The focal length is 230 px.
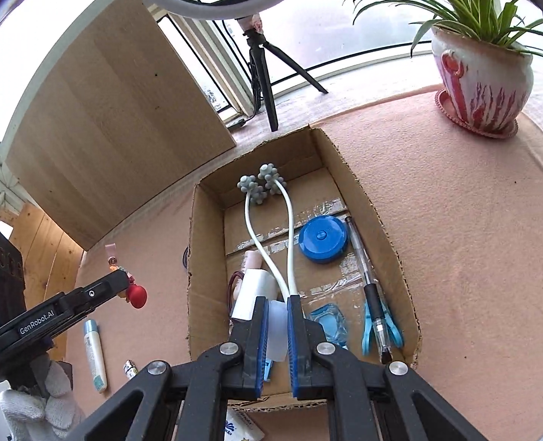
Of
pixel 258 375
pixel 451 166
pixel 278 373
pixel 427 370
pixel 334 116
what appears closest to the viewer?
pixel 258 375

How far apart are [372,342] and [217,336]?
0.140m

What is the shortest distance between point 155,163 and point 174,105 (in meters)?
0.128

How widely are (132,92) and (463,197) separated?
52.4cm

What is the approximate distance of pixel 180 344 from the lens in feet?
0.795

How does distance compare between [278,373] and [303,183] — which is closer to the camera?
[278,373]

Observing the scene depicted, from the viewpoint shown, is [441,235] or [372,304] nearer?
[372,304]

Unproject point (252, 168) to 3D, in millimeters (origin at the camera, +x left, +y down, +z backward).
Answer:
(23, -65, -291)

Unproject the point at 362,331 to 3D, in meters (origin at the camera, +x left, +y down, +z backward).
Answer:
(-0.076, 0.091, -0.168)

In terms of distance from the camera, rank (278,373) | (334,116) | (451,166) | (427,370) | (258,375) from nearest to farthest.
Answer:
(258,375), (427,370), (278,373), (451,166), (334,116)

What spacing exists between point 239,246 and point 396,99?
355 millimetres

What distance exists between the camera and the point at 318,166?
0.293m

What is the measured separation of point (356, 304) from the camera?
184 mm

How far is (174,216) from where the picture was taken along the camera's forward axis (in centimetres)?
38.8

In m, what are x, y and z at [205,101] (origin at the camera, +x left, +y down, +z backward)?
(0.118, -0.213, -0.368)

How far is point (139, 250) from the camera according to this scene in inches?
15.32

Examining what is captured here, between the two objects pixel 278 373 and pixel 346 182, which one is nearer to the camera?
pixel 278 373

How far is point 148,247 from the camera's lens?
0.378 metres

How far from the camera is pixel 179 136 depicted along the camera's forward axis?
401mm

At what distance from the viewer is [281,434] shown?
0.474 ft

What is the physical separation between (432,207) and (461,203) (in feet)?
0.122

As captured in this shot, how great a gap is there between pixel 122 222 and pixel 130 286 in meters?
0.410

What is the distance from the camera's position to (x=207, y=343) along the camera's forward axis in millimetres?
181
